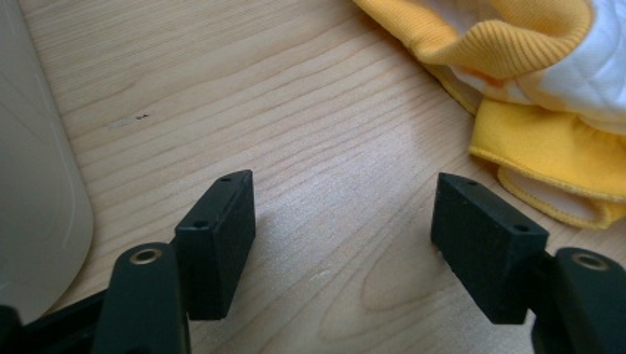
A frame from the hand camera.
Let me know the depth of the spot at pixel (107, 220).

About 4.3in.

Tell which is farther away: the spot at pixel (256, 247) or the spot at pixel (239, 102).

The spot at pixel (239, 102).

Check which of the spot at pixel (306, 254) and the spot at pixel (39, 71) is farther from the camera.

The spot at pixel (39, 71).

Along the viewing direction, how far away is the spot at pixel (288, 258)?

About 4.1in.

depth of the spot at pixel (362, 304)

About 3.8in.

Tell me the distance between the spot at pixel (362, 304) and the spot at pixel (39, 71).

About 6.4in.

